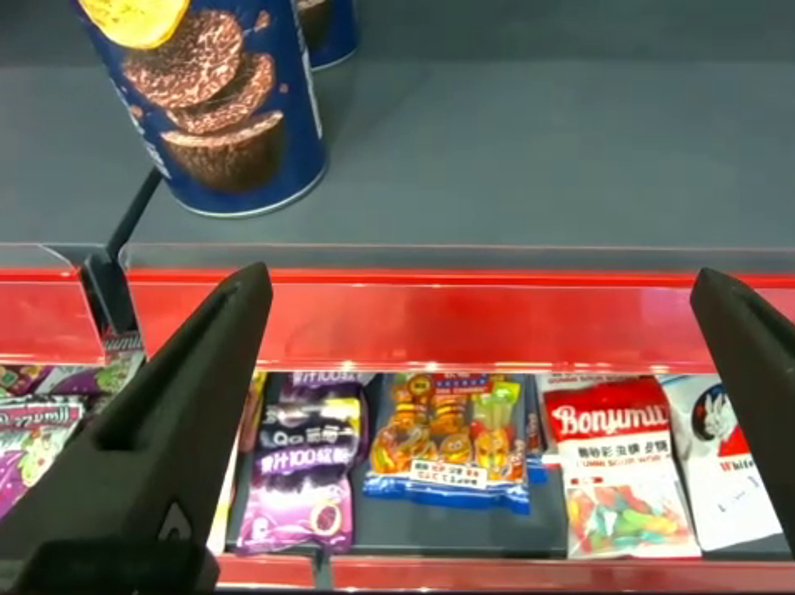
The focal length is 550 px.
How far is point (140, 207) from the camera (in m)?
0.22
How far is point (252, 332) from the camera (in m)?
0.11
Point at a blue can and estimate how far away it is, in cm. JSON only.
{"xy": [205, 57], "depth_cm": 16.4}
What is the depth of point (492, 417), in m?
0.56
